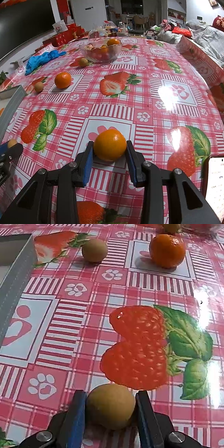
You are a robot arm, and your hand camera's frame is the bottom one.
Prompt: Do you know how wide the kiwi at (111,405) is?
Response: Approx. 0.025 meters

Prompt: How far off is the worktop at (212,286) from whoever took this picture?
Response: Approx. 0.200 meters

